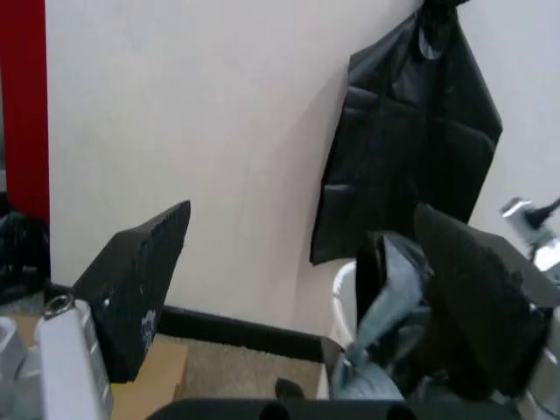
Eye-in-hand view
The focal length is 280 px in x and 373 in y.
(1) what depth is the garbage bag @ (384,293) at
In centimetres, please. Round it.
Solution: about 22 centimetres
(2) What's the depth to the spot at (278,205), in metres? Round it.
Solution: about 0.54 metres
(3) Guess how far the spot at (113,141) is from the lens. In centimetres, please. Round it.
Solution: about 48 centimetres
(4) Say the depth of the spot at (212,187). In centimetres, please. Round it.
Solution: about 52 centimetres
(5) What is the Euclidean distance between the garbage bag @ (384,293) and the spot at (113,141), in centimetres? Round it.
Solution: about 48 centimetres
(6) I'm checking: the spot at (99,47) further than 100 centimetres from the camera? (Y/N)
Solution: N
